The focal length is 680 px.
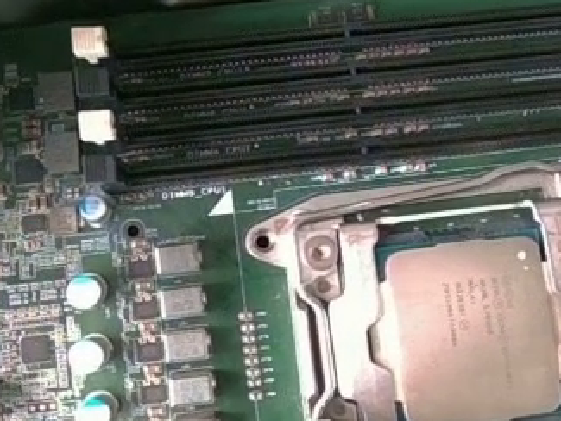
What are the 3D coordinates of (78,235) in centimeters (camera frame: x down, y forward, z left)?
(0.6, 16.9, 5.0)

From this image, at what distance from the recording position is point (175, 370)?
0.533 feet

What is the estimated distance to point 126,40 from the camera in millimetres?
175

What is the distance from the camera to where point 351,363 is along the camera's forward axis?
0.163 m

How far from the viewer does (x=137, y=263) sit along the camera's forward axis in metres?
0.168

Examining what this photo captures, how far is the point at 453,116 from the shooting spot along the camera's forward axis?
17.7cm

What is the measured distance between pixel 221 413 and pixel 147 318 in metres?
0.029

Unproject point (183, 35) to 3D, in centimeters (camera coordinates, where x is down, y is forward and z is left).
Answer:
(-4.6, 17.6, 2.5)

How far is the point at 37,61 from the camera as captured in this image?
173mm

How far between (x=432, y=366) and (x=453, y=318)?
0.041ft

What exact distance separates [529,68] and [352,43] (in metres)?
0.047

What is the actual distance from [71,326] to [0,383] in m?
0.022

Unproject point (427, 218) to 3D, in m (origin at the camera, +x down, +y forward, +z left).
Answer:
(0.002, 0.171, -0.036)

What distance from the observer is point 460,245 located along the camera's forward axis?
0.166 meters

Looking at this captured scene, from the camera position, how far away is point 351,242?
6.53 inches

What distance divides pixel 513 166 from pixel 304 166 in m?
0.053

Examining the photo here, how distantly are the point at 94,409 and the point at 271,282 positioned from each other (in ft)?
0.169

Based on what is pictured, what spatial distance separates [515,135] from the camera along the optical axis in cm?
17.7
